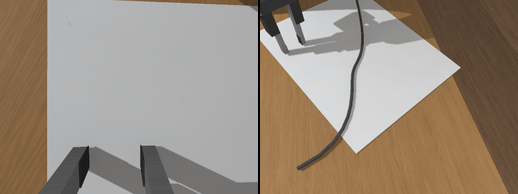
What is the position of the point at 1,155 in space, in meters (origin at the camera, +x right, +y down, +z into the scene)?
(-0.096, 0.044, 0.149)

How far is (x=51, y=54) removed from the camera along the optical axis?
137 mm

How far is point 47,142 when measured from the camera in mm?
147

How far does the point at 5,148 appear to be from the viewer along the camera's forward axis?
0.485 ft

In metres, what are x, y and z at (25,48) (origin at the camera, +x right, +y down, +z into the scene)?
(-0.074, -0.034, 0.139)

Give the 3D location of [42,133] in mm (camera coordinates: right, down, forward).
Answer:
(-64, 27, 146)

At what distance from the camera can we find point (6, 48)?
0.139 meters

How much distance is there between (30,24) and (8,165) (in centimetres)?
10.6

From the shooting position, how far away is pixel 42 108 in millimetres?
144

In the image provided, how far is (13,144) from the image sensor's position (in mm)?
148

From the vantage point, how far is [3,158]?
5.86 inches

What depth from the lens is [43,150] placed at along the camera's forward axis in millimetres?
148

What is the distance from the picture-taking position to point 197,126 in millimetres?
142
